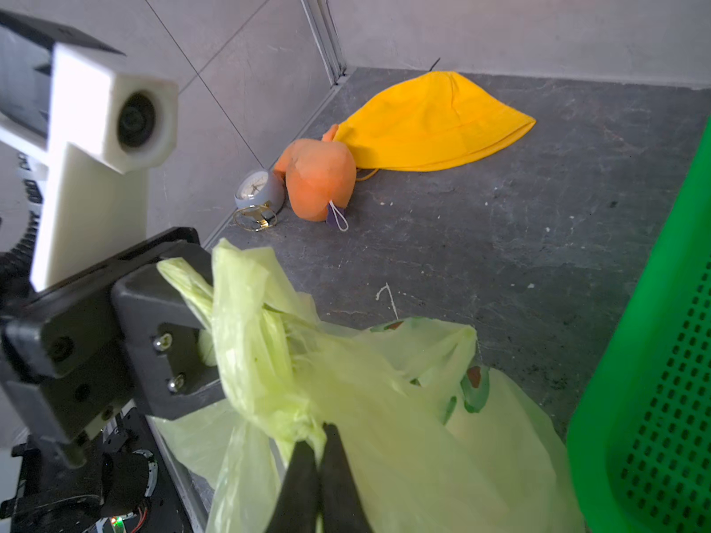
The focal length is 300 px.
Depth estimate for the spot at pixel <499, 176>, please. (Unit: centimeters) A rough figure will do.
41cm
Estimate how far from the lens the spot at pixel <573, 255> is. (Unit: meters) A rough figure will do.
0.34m
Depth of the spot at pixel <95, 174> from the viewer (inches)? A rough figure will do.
4in
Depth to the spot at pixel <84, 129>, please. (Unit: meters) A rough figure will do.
0.09m
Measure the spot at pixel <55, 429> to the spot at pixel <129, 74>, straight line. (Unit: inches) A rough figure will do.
5in
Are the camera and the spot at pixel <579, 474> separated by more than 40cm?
no
